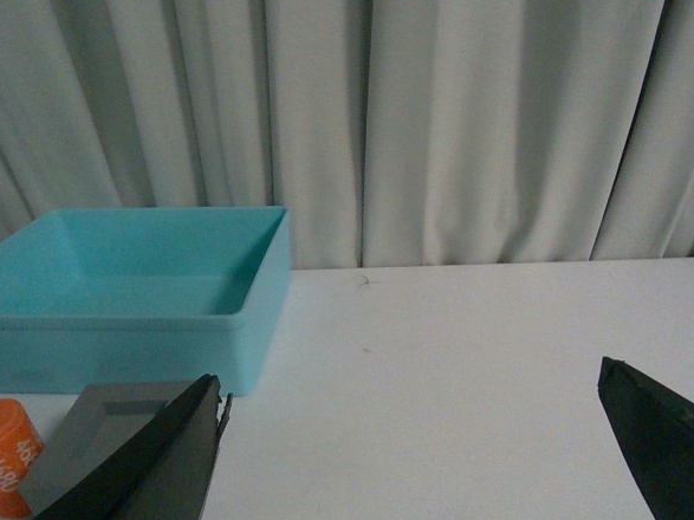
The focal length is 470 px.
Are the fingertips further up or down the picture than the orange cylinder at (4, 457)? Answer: Up.
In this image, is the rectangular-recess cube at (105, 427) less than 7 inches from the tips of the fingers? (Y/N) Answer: N.
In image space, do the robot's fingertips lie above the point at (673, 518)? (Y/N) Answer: Y.
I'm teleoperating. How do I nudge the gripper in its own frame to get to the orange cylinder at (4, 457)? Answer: Left 9.9 inches, down 8.1 inches, forward 5.5 inches.
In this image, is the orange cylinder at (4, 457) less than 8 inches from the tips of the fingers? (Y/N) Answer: N.
